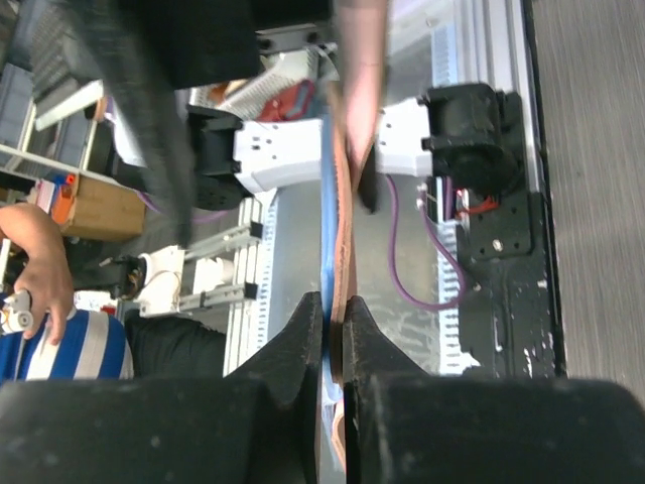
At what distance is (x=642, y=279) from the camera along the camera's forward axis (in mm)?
376

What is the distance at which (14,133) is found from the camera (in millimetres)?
3186

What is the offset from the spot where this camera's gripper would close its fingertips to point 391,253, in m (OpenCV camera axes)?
(0.090, -0.004, 0.436)

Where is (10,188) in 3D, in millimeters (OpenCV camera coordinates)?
(-2385, -412, 3421)

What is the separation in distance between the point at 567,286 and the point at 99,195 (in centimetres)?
349.1

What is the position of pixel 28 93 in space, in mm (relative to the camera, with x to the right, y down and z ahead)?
(-2149, -1090, 3276)

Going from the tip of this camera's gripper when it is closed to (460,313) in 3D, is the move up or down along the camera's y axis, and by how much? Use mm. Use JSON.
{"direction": "down", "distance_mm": 62}

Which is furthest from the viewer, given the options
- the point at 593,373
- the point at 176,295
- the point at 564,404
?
the point at 176,295

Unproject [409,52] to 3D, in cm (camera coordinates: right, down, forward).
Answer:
(13.2, -28.4, 65.2)

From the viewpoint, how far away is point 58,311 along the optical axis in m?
0.940

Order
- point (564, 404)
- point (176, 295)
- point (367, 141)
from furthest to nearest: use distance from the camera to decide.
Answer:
1. point (176, 295)
2. point (367, 141)
3. point (564, 404)

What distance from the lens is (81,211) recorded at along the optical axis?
322.3cm

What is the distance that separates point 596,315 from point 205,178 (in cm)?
39.8

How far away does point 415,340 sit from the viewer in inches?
20.94

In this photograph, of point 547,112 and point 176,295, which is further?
point 176,295

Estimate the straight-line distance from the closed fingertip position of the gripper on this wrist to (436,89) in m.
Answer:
0.323

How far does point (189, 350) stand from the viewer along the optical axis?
912 millimetres

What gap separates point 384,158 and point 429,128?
1.96 inches

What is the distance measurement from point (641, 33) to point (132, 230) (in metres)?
3.524

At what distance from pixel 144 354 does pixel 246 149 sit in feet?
2.359

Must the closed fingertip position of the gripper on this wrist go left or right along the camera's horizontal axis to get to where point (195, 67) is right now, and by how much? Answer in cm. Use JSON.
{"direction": "left", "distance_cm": 5.5}

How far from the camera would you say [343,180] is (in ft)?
0.416

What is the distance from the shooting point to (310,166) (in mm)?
435

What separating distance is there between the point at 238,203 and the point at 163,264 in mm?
566

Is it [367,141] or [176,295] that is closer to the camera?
[367,141]

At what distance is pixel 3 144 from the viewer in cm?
307.1

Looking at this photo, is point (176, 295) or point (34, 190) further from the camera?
point (34, 190)
